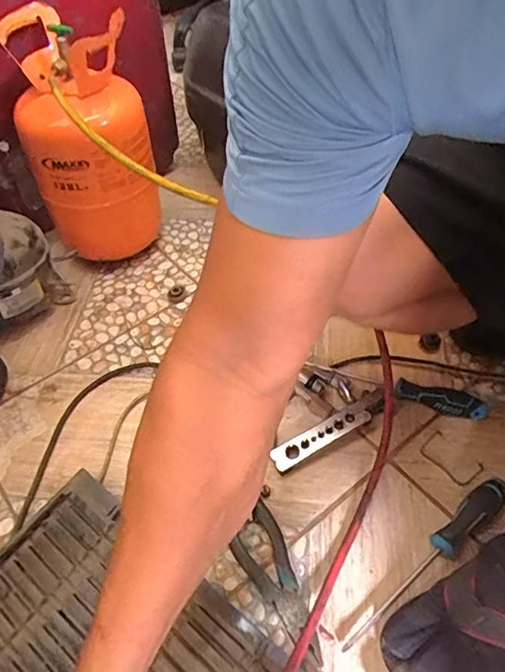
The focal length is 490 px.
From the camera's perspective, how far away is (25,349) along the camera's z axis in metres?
0.752

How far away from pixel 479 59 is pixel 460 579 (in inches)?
18.07

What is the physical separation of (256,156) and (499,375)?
22.31 inches

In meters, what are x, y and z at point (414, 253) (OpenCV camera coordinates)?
(0.154, -0.079, 0.479)

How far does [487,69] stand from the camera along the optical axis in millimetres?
200

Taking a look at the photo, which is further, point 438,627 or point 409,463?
point 409,463

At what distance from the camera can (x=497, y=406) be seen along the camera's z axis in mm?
662

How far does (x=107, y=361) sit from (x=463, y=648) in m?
0.547

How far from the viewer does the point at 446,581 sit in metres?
0.491

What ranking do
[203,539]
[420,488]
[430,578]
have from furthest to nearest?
[420,488] → [430,578] → [203,539]

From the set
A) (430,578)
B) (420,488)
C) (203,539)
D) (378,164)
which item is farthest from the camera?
(420,488)

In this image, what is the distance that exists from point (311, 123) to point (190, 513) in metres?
0.243

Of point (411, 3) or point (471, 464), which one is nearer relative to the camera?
point (411, 3)

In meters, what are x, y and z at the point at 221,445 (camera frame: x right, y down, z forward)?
(-0.021, 0.073, 0.325)

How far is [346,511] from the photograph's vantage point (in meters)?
0.580

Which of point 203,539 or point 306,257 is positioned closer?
point 306,257

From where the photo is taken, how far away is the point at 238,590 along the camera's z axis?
0.527 meters

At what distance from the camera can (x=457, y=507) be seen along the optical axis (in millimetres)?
577

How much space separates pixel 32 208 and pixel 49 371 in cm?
34.7

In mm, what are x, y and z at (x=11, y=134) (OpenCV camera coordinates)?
(-416, -347, 840)

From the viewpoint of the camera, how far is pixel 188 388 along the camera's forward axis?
32.4cm

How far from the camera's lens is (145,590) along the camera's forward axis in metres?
0.316

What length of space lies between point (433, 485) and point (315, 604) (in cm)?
20.4
